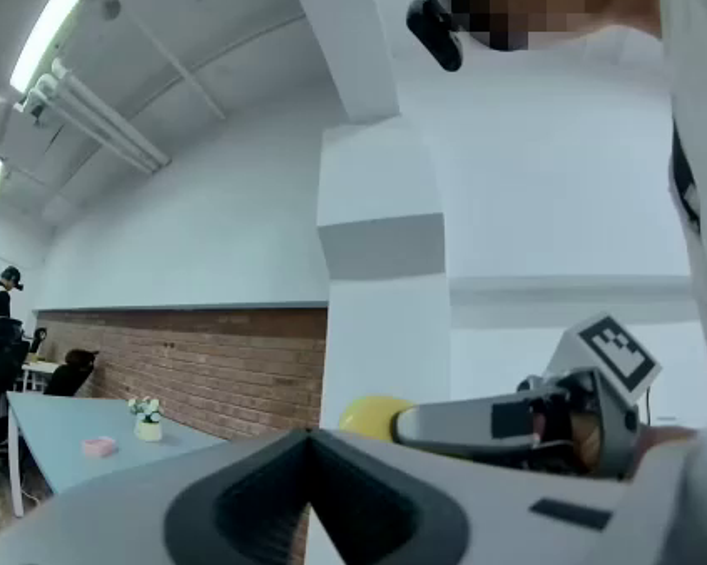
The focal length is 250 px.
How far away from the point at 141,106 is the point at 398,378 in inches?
109.91

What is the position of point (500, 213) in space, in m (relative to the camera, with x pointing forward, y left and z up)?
(0.995, -0.616, 0.292)

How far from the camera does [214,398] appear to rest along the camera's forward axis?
107.3 centimetres

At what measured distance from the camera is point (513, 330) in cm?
90.3

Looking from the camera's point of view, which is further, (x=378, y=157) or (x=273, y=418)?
(x=273, y=418)

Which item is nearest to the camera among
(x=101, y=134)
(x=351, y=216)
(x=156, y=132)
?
(x=351, y=216)

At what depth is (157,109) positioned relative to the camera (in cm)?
157.7

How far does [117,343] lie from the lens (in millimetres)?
1416

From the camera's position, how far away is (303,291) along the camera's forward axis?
39.82 inches

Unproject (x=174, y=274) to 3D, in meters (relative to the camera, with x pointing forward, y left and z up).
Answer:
(1.259, 1.046, 0.061)

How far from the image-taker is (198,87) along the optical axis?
1436mm

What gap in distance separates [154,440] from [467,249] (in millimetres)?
1506

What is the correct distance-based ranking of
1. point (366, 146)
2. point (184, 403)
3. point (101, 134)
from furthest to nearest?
point (101, 134), point (184, 403), point (366, 146)

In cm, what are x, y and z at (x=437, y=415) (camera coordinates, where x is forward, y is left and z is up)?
(13.4, -5.0, -7.6)

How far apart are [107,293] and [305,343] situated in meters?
1.771

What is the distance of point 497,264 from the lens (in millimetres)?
920

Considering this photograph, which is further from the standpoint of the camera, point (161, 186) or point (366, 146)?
point (161, 186)

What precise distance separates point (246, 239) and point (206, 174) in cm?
81.0

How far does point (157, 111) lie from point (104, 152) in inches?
39.08

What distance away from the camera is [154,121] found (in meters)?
1.667

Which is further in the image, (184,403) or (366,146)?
(184,403)

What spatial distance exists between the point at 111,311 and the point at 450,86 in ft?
10.134

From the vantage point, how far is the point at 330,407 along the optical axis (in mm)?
777
